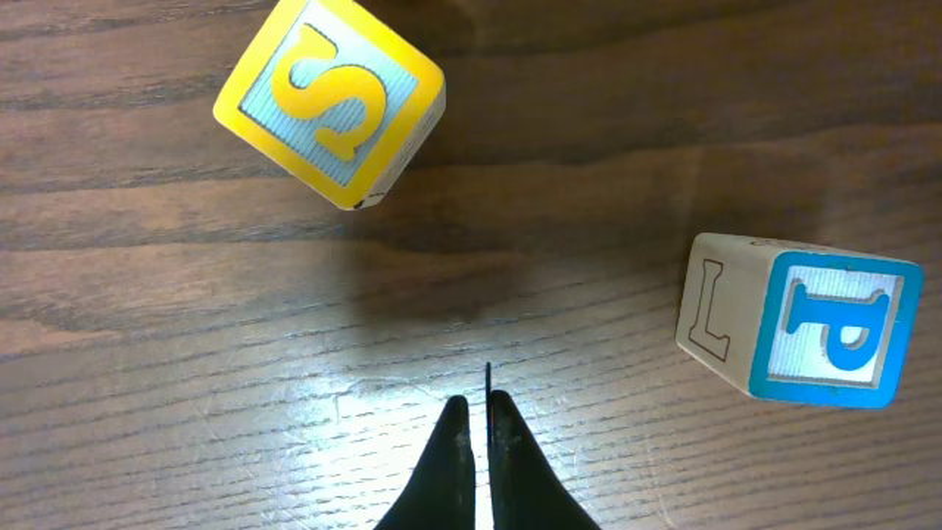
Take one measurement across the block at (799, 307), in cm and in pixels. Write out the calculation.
Actual size ≈ 3.0 cm
Edge pixels: (783, 400), (810, 245)
Size in the image = sqrt((810 - 783)^2 + (400 - 245)^2) = 157 px
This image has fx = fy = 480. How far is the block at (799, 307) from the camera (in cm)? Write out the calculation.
Depth = focal length * actual size / size in the image = 480 * 3.0 / 157 = 9.2 cm
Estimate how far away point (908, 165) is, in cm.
11.9
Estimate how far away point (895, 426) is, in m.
0.129
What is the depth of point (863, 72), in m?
0.115
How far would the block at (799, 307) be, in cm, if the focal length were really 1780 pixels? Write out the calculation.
Depth = focal length * actual size / size in the image = 1780 * 3.0 / 157 = 34.0 cm
